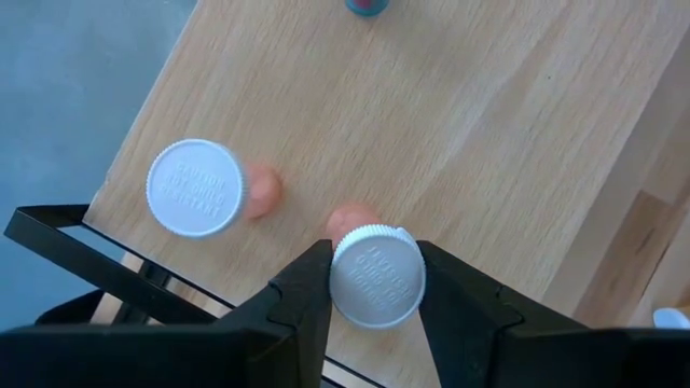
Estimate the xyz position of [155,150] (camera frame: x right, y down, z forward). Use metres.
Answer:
(-0.084, -0.021, 0.153)

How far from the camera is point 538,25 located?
0.148 meters

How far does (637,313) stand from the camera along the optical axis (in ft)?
0.956

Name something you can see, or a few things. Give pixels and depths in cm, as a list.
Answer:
- white ribbed cap (375, 275): 8.7 cm

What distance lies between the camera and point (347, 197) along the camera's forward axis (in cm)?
15.1

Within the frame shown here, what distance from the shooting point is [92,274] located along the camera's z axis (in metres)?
0.123

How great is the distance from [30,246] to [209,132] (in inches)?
2.98

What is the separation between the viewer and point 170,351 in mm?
34

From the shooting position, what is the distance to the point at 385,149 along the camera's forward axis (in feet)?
0.494

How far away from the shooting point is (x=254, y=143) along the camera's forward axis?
0.498 feet

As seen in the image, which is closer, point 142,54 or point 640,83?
point 640,83

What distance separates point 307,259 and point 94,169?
131.5cm

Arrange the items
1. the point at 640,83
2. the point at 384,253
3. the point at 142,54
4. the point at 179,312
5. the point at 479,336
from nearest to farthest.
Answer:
the point at 479,336 < the point at 384,253 < the point at 179,312 < the point at 640,83 < the point at 142,54

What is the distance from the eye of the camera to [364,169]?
151 millimetres

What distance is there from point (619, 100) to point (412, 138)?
0.293 ft

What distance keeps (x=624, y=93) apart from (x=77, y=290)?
4.751 ft

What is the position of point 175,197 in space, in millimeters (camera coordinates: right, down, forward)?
(-46, 0, 92)

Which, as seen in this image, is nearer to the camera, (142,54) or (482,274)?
(482,274)
